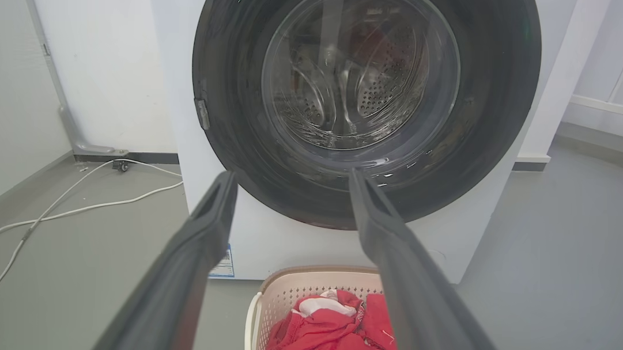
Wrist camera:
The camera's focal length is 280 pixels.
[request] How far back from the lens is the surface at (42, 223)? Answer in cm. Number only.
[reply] 85.2
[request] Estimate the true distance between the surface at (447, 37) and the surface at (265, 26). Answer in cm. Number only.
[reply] 26.4
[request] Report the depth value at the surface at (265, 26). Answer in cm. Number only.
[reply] 38.5
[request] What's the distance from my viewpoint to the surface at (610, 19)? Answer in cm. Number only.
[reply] 119.9
